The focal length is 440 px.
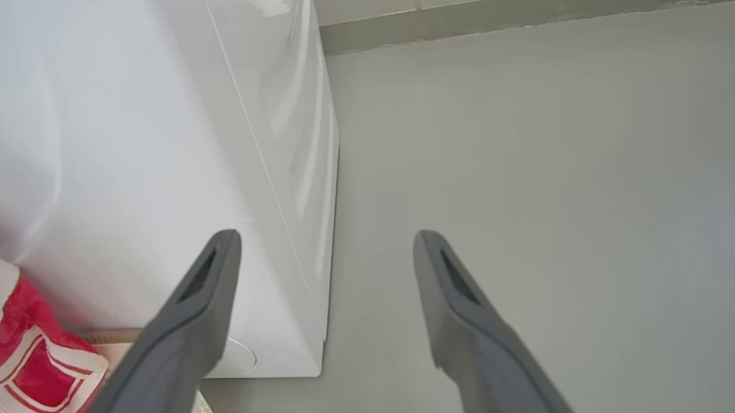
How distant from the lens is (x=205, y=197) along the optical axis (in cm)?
25.2

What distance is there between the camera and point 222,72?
0.241 meters

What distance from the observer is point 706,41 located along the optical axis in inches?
31.49

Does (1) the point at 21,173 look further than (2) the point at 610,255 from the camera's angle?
No

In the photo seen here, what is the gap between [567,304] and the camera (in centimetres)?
48.5

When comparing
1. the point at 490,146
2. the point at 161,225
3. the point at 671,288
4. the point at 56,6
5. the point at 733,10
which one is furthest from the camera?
the point at 733,10

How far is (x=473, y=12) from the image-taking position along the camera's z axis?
92.2cm

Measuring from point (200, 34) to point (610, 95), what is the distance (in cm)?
69.9

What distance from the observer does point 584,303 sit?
0.484m

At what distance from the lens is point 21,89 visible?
0.674 feet

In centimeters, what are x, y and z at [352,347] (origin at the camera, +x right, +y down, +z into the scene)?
(-1.6, 15.6, 48.9)

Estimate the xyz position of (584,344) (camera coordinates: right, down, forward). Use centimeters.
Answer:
(21.0, 13.4, 45.2)

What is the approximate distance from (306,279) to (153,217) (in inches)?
7.13

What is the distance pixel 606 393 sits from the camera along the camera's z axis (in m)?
0.414

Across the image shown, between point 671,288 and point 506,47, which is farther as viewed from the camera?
point 506,47

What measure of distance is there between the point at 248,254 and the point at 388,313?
26.2 centimetres

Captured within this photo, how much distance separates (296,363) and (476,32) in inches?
31.30

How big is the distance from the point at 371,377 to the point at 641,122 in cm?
53.3

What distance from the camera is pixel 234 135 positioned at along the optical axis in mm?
254

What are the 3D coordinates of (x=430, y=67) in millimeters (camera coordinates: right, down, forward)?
(125, -277, 899)

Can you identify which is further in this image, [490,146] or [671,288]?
[490,146]

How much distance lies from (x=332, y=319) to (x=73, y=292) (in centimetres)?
28.4

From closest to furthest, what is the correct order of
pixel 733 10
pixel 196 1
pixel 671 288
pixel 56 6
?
pixel 56 6, pixel 196 1, pixel 671 288, pixel 733 10
